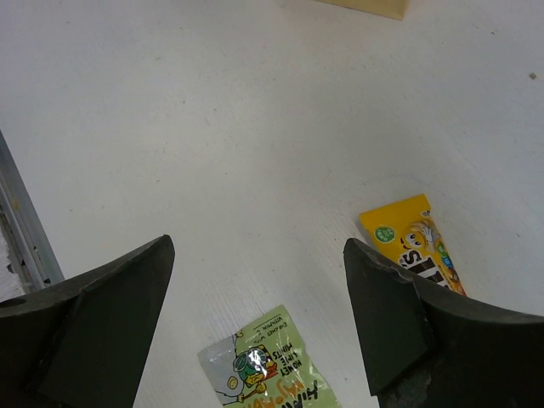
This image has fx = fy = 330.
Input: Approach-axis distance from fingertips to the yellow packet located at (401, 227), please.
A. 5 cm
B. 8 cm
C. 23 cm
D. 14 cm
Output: B
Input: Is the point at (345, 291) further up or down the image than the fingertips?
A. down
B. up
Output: A
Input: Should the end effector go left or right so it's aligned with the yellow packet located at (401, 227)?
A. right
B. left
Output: A
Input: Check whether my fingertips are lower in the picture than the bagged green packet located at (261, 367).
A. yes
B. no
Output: B
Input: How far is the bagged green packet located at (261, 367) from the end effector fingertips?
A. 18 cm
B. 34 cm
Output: A
